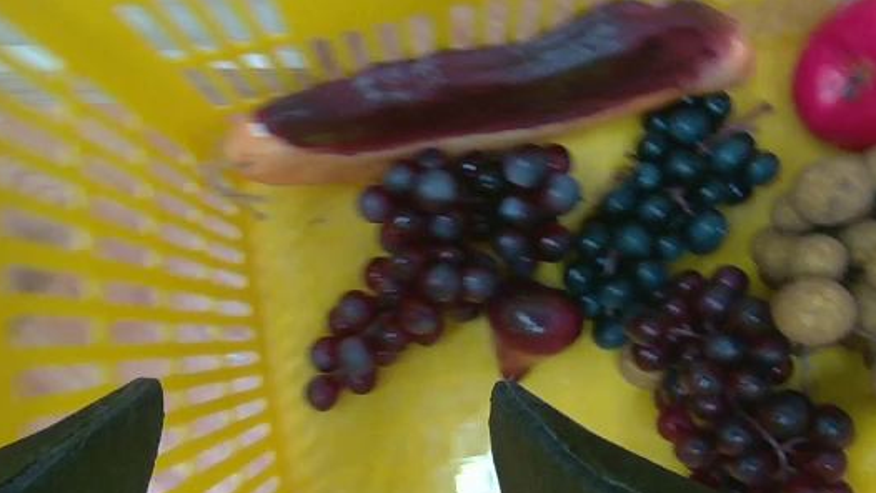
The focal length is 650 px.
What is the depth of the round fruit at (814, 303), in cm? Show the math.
Actual size ≈ 2.6 cm
Opposite edges: (814, 278), (814, 345)
Size in pixels = 345 - 278 = 67 px
Depth = focal length × actual size / size in pixels = 650 × 2.6 / 67 = 25.2 cm
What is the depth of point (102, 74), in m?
0.253
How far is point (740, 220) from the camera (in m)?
0.336
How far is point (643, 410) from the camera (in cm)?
35.1
